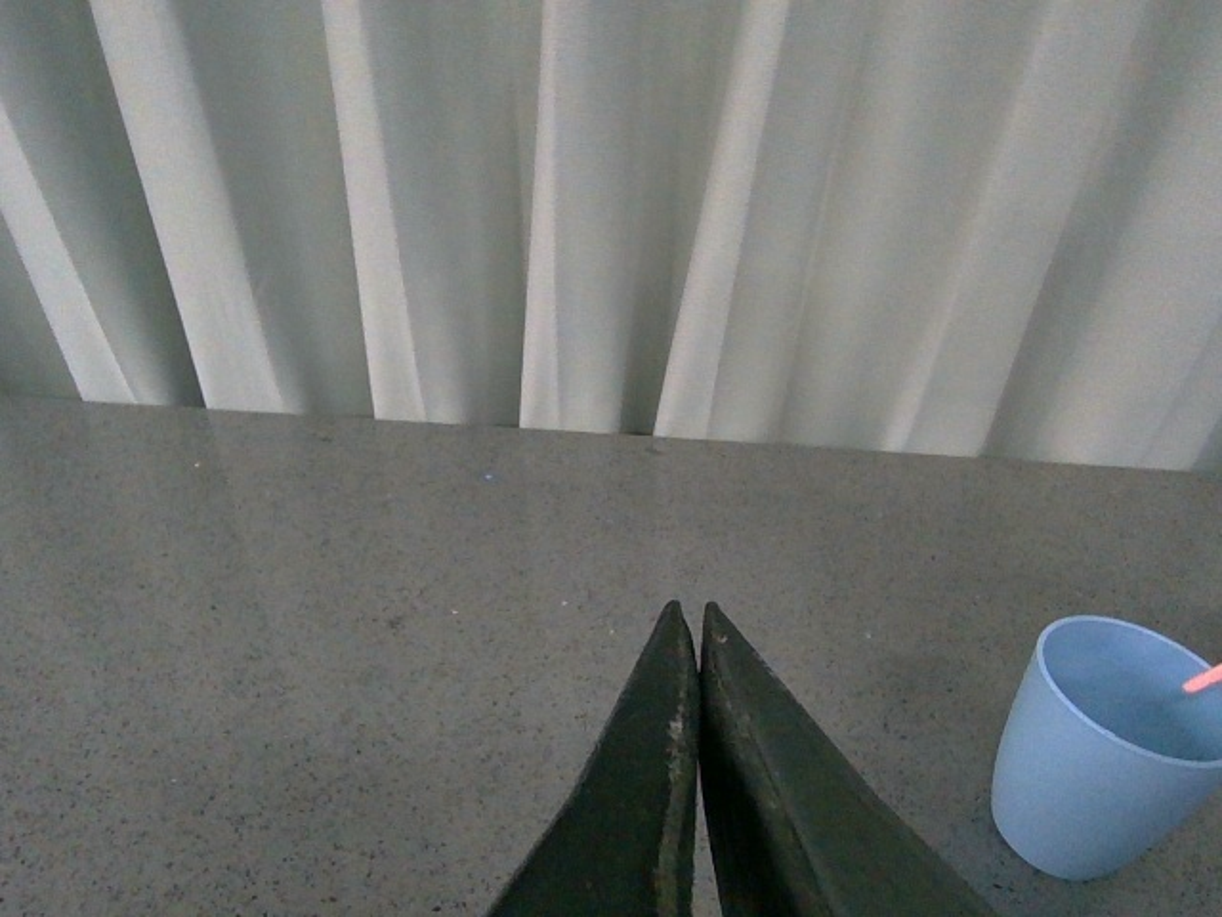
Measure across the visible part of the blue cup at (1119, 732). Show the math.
Real size ≈ 11.6 cm
Endpoints: (1067, 879), (1156, 633)
Size in pixels = √((1156 - 1067)² + (879 - 633)²) = 262 px
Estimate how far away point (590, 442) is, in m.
0.67
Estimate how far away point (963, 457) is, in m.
0.66
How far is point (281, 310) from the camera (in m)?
0.64
